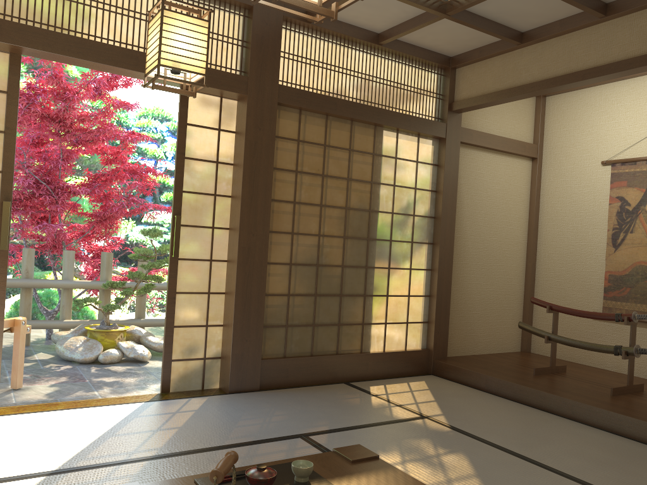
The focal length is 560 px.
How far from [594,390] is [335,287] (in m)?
2.21

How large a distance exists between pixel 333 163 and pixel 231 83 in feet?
3.59

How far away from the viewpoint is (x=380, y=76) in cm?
495

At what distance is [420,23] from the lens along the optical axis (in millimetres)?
4374

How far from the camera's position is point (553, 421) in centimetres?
395

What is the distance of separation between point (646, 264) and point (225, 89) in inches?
156

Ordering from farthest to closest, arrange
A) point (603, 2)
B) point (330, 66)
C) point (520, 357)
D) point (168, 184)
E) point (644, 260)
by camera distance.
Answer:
point (168, 184), point (520, 357), point (644, 260), point (330, 66), point (603, 2)

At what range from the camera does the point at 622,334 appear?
17.1 feet

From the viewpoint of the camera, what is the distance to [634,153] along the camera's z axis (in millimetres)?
5206

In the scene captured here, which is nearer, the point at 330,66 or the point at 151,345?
the point at 330,66

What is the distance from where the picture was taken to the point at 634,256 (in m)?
5.13

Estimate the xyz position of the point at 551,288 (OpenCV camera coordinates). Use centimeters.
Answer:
(239, 48, 586)

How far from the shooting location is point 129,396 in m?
3.95

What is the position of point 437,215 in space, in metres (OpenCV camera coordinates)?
(1.08, -0.26, 5.31)

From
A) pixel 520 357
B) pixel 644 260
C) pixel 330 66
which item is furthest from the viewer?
pixel 520 357

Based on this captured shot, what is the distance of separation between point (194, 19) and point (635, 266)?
4495 mm

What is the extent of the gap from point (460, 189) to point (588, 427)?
2.47 m

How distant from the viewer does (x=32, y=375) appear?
473 cm

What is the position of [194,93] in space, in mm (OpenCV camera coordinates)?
(-591, -684, 2575)

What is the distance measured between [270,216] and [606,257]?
10.8ft

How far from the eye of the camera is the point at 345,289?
15.8 ft

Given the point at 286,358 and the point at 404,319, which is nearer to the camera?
the point at 286,358

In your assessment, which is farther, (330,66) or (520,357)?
(520,357)
